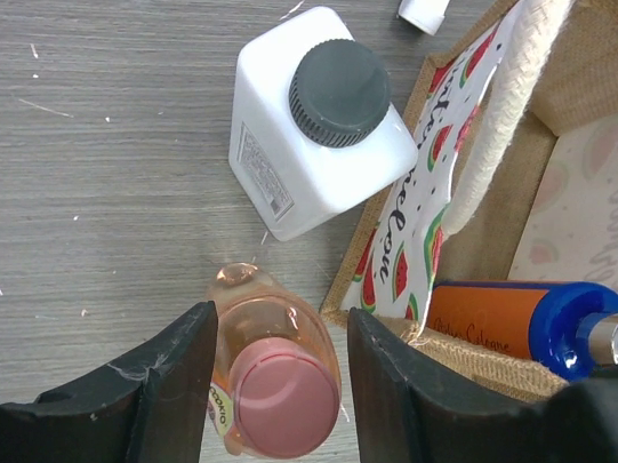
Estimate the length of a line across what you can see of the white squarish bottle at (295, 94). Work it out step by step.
Actual size ≈ 7.2 cm
Endpoints: (263, 35), (355, 205)
Size in pixels = √((355 - 263)² + (205 - 35)²) = 193 px
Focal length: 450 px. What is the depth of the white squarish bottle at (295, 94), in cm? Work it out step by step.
Depth = focal length · actual size / size in pixels = 450 · 7.2 / 193 = 16.8 cm
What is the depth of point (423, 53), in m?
0.350
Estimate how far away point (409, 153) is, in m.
0.174
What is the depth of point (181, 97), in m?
0.321
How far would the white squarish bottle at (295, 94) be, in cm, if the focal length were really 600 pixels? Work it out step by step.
Depth = focal length · actual size / size in pixels = 600 · 7.2 / 193 = 22.4 cm
